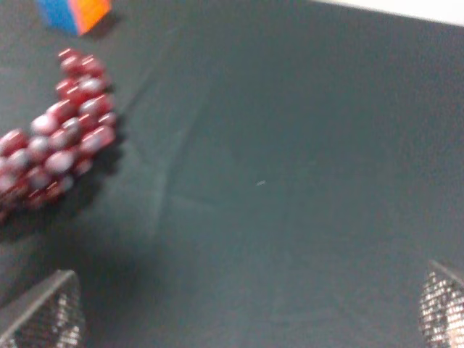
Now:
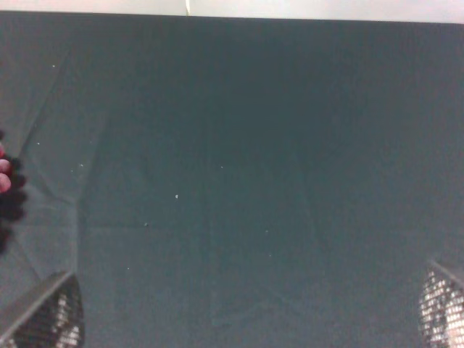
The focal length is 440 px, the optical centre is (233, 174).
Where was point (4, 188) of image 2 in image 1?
[107, 140]
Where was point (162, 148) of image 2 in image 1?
[256, 134]
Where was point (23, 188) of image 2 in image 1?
[123, 146]
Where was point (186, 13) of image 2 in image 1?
out of view
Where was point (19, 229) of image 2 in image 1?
[111, 184]
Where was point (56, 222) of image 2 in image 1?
[145, 185]
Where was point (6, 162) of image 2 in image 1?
[113, 115]
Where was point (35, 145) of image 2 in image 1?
[139, 107]
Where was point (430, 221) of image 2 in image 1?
out of view
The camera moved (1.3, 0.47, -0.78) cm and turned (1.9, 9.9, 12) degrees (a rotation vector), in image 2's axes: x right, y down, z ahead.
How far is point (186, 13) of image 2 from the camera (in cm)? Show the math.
Match in image 1: out of view, so can't triangulate
Depth ~ 66.7 cm
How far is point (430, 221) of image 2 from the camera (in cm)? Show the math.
Match in image 1: out of view, so can't triangulate
Depth ~ 43.5 cm
